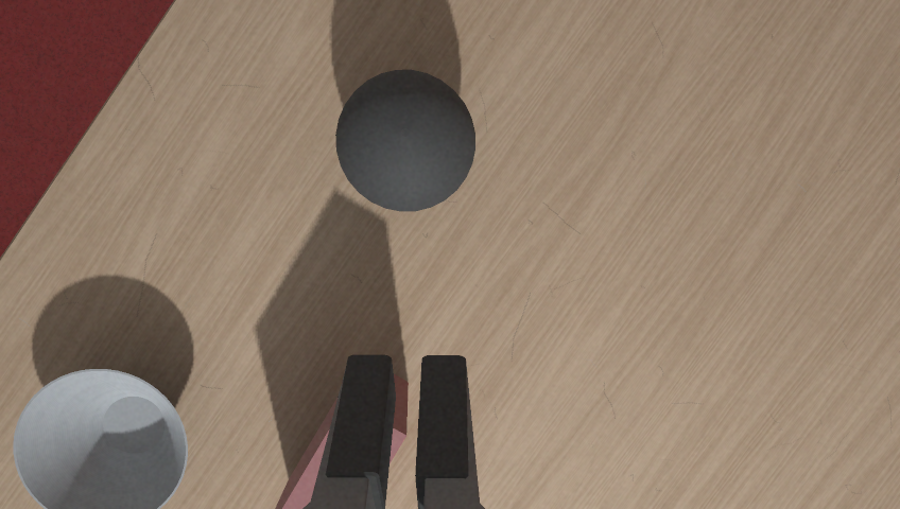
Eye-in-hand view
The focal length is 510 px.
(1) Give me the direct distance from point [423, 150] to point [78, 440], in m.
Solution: ~0.240 meters.
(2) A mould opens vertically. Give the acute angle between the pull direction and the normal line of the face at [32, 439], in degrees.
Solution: ~51 degrees.
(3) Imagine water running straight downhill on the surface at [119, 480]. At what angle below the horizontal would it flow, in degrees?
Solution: ~51 degrees.
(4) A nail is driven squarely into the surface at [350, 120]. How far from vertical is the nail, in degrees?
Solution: ~49 degrees.
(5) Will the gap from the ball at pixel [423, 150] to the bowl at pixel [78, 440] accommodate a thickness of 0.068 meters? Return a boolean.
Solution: True
